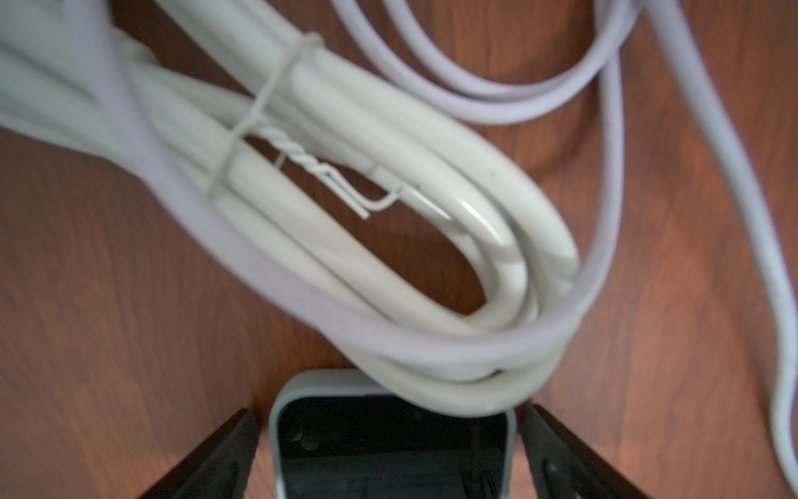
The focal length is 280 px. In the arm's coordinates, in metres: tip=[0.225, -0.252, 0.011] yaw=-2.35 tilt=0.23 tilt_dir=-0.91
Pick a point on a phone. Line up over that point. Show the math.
Phone: pixel (358, 444)
Spot straight below the gripper: (393, 414)
Gap right in the picture ≈ -0.011 m
Gap up in the picture ≈ -0.004 m
Picture right, in the arm's axes = (cos(yaw), sin(yaw)) = (cos(-2.35), sin(-2.35)) = (-0.703, -0.711)
Picture up, in the arm's axes = (-sin(yaw), cos(yaw)) = (0.711, -0.703)
Move = gap right * picture right + gap up * picture up = -0.011 * (-0.703, -0.711) + (-0.004) * (0.711, -0.703) = (0.005, 0.011) m
Goal = tip + move = (0.225, -0.252) + (0.005, 0.011) = (0.230, -0.241) m
Distance to move = sqrt(0.005^2 + 0.011^2) = 0.012 m
Lined up before the move (within 0.02 m)? 0.012 < 0.02, so yes
